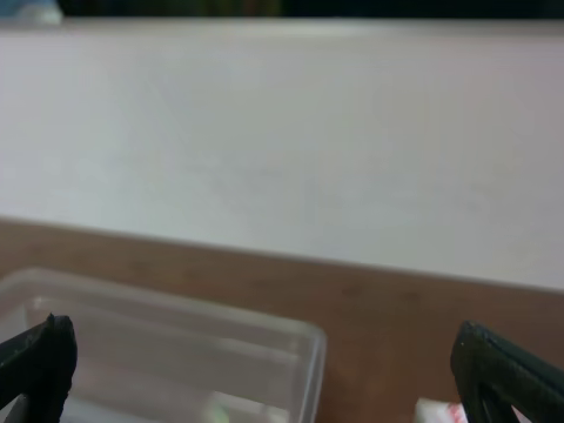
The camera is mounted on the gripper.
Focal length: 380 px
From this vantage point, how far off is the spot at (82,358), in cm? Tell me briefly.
The spot at (82,358) appears at a camera distance of 39.2 centimetres.
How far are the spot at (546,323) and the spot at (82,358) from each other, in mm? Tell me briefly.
Measured point to point, the spot at (546,323) and the spot at (82,358) are 574 millimetres apart.
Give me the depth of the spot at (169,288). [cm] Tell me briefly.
The estimated depth of the spot at (169,288) from the camera is 52.7 centimetres.
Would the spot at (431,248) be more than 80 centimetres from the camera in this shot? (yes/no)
no
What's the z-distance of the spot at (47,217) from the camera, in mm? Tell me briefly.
The distance from the camera to the spot at (47,217) is 721 millimetres.
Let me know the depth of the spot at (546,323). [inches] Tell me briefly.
In this image, the depth of the spot at (546,323) is roughly 20.3 inches.
